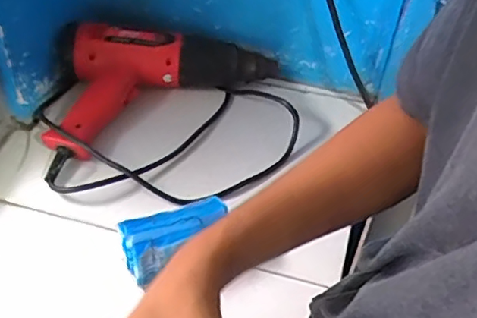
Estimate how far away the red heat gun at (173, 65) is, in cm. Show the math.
Edge pixels: (48, 147), (260, 53)
True size ≈ 29.2 cm
Size in pixels = sqrt((260 - 48)^2 + (147 - 53)^2) = 232 px
Focal length ≈ 560 px
Distance = focal length * true size / size in pixels = 560 * 29.2 / 232 = 70.5 cm
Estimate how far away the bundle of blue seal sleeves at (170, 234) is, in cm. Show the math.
Edge pixels: (132, 276), (218, 197)
True size ≈ 11.4 cm
Size in pixels = sqrt((218 - 132)^2 + (276 - 197)^2) = 117 px
Distance = focal length * true size / size in pixels = 560 * 11.4 / 117 = 54.6 cm
